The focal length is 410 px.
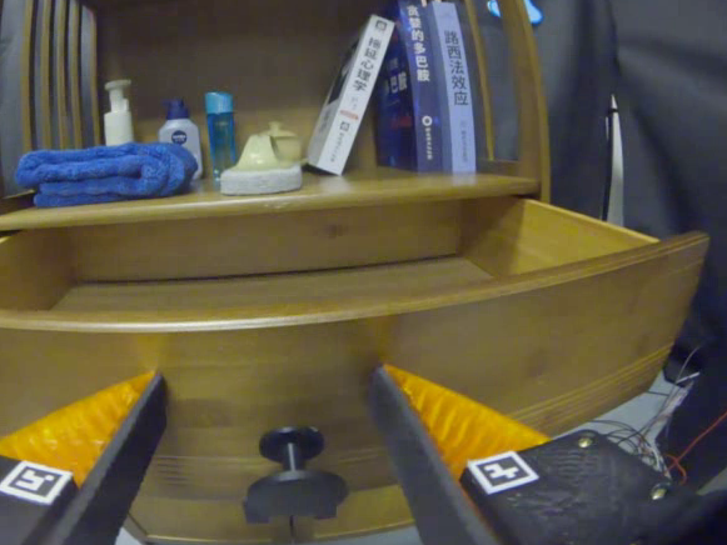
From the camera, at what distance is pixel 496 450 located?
94 mm

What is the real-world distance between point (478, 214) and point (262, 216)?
243mm

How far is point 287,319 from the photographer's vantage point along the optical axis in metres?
0.13

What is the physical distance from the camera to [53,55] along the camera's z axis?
343 mm

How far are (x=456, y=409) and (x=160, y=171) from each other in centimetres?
33.8

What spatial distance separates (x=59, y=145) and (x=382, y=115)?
0.46 metres

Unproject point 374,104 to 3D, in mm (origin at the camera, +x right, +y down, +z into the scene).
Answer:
(28, -302, 603)

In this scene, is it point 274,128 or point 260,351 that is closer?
point 260,351

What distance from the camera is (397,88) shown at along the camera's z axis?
503 millimetres

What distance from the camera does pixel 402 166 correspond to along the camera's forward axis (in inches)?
21.32

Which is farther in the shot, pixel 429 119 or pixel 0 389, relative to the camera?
pixel 429 119

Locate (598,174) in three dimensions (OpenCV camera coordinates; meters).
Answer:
(0.628, -0.256, 0.915)

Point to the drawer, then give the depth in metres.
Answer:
(270, 356), 0.137 metres

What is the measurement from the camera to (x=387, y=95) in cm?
54.4

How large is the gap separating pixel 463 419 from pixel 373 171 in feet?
1.50

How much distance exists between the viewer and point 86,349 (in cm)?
12.0

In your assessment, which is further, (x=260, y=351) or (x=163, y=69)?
(x=163, y=69)

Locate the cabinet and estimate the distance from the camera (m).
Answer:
(258, 69), 0.566 m

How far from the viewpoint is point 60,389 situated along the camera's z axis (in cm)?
12.4
